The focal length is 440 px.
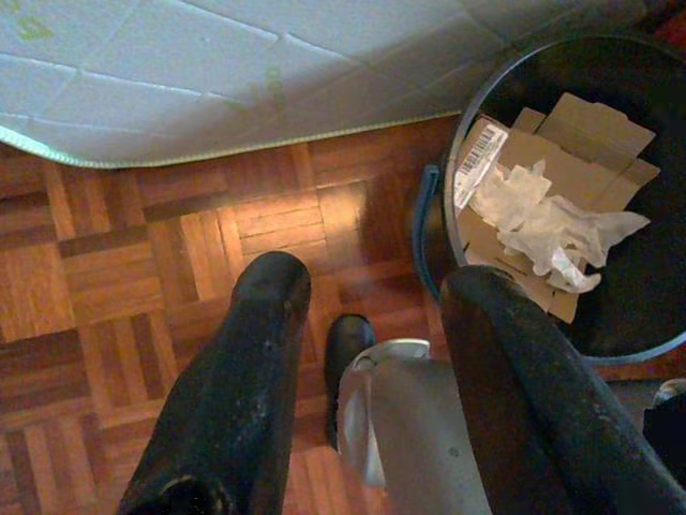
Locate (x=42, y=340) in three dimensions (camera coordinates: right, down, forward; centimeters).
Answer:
(-41.3, 11.2, 59.3)

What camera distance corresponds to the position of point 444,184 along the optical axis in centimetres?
33.7

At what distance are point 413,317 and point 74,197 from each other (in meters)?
0.493

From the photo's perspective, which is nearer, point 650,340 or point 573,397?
point 573,397

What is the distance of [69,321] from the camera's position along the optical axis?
1.949ft

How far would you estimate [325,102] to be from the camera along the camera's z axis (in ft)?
1.508

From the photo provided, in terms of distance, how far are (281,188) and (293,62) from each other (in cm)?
26.4

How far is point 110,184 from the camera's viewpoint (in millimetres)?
587

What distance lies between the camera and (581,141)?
0.460 meters

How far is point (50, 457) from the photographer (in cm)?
59.9

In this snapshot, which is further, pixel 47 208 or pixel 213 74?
pixel 47 208

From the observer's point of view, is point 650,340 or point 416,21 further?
point 650,340

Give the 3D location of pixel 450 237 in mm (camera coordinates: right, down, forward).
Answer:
(81, -16, 335)

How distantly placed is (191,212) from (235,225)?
0.062m

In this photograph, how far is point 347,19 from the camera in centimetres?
30.4

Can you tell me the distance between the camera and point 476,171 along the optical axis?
454mm

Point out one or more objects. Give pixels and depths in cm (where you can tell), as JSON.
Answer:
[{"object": "wood parquet floor", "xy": [161, 235], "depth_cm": 59.7}, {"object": "black bin", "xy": [646, 274]}]

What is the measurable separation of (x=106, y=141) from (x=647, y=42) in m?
0.511
